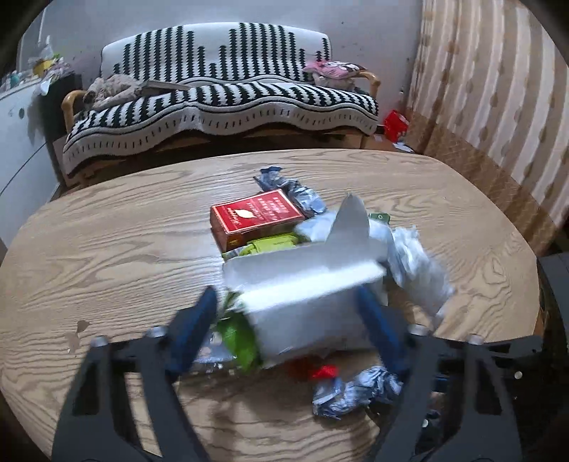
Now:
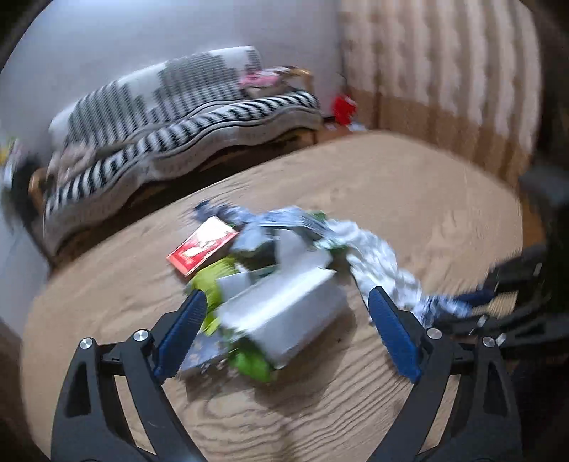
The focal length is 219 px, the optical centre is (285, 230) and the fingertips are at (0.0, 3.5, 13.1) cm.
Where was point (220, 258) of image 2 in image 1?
[275, 233]
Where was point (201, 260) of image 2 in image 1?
[251, 226]
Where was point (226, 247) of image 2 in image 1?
[288, 224]
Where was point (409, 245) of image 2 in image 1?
[456, 277]
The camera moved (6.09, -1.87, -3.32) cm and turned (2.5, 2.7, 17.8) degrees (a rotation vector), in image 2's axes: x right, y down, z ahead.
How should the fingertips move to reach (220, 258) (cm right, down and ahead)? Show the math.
Match in image 1: (275, 233)
Lens distortion: small
With the camera's turn undone = (275, 233) rotated by (-2.5, -2.7, -17.8) degrees = (268, 247)
Parallax in x = 268 - 220 = 48 px
Pixels from centre = 268 - 285 = -17 px
Depth = (focal length * move right - pixels from centre * move ahead) / parallax = (219 * 6.09 - (-17) * (-3.32)) / 48 = (1333.71 - 56.44) / 48 = 1277.27 / 48 = 26.6 cm
Right of the camera: about -8.2 cm
Down from the camera: about 3.5 cm
Offset = (right, down, depth) - fingertips = (-8.2, 3.5, 26.6) - (0.0, 3.5, 13.1) = (-8.2, 0.0, 13.5) cm
Between the fingers? no
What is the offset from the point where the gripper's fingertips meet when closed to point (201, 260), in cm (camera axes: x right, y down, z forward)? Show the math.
Match in image 1: (251, 226)
Lens distortion: too large to triangulate
Depth: about 24.9 cm
Right of the camera: about -10.1 cm
Down from the camera: about 3.6 cm
Offset = (right, down, depth) - fingertips = (-10.1, 3.6, 24.9) - (0.0, 3.5, 13.1) = (-10.1, 0.1, 11.8) cm
Between the fingers? no
